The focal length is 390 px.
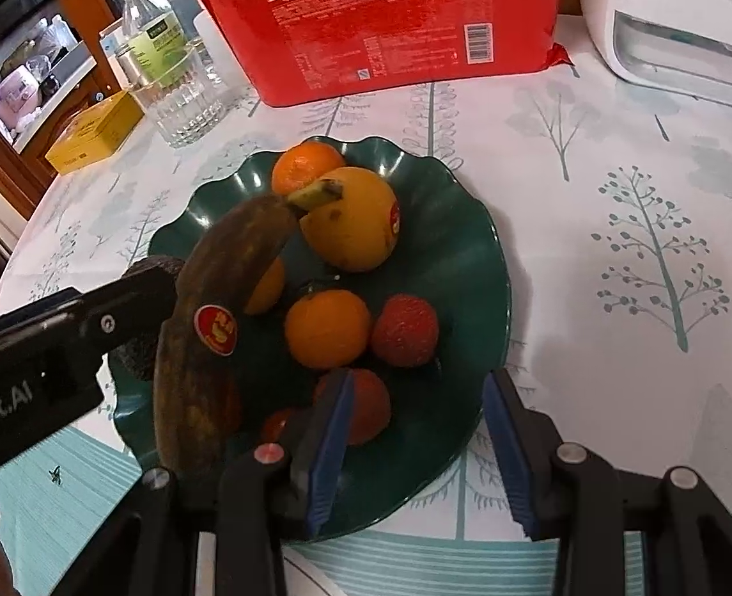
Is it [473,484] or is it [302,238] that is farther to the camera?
[302,238]

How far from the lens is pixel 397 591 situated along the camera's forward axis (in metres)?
0.14

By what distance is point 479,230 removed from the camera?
0.616ft

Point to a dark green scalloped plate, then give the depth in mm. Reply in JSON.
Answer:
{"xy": [456, 246], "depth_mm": 194}

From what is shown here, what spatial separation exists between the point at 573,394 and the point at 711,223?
0.495 ft

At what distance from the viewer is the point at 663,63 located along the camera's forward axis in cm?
21.7

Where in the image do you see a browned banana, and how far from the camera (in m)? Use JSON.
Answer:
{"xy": [206, 323], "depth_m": 0.154}

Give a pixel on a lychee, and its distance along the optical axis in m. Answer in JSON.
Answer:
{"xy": [404, 331], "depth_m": 0.166}

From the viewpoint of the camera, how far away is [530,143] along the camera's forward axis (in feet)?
0.78

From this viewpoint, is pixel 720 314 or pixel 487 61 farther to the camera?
pixel 487 61

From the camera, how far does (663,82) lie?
229mm

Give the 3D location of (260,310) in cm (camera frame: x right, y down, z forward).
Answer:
(-5.7, 0.7, 20.5)

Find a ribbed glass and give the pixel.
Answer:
(181,105)

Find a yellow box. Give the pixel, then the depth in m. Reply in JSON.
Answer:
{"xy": [94, 141], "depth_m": 0.407}

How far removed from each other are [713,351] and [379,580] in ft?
0.66

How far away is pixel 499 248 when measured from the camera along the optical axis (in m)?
0.18

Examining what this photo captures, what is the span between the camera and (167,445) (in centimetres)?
13.6

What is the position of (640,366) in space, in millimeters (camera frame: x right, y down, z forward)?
(131, 36, 154)

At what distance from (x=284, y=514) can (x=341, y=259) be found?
14.2 cm

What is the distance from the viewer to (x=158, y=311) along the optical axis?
0.399 feet

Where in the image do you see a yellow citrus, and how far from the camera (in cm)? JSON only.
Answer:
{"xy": [347, 221], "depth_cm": 18.4}

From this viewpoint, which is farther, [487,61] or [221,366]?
[487,61]

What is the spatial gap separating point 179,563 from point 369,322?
0.13 metres
